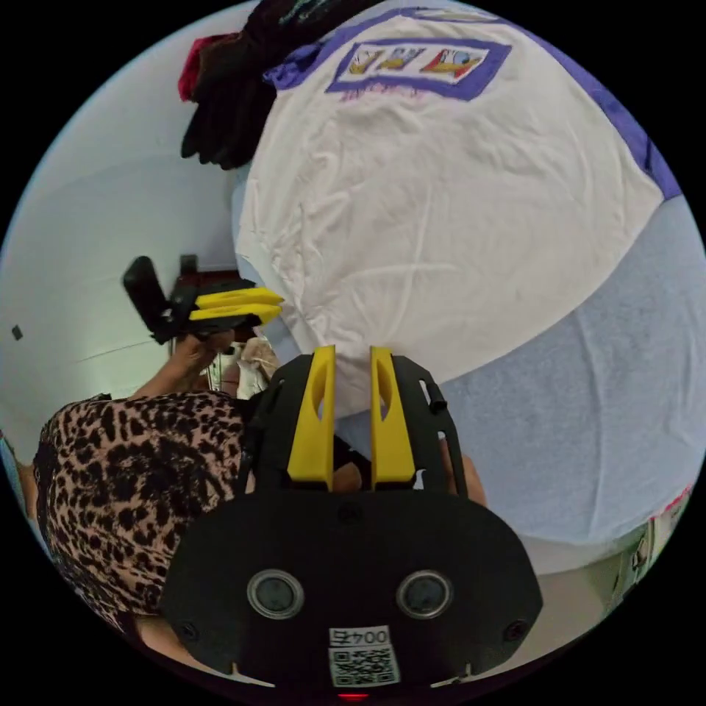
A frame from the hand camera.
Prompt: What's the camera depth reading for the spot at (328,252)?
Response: 273mm

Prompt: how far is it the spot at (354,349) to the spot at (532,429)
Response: 241mm

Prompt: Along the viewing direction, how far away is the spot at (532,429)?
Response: 156mm

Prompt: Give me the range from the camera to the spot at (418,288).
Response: 205mm

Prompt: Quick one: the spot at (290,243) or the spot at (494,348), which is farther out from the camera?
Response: the spot at (290,243)

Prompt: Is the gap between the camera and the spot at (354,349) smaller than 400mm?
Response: yes

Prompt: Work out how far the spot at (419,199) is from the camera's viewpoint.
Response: 169mm

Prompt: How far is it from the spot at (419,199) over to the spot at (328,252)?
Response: 149mm

